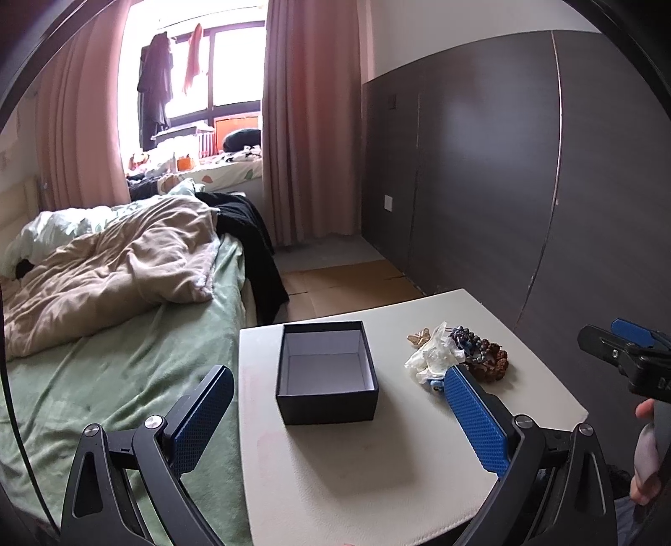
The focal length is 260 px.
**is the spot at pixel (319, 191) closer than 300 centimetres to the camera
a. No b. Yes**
b. Yes

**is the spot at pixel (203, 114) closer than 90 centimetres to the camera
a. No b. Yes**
a. No

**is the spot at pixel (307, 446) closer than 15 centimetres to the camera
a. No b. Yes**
a. No

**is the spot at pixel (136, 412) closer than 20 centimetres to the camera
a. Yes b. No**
b. No

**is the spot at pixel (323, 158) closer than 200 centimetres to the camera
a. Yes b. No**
a. Yes

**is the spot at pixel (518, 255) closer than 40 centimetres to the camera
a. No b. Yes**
a. No

